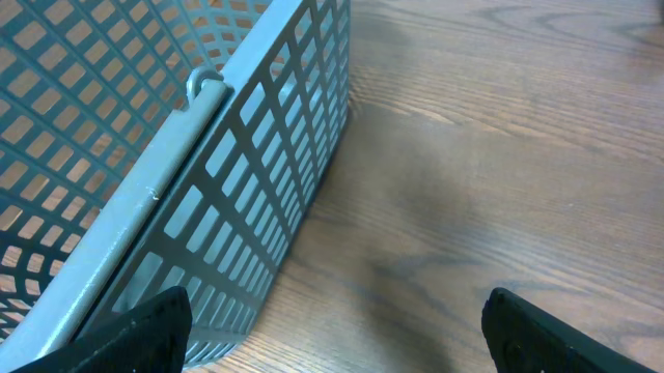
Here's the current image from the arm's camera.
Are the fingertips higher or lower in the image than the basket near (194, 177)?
lower
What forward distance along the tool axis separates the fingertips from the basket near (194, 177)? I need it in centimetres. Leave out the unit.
5.3
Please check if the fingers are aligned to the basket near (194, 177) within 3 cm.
no
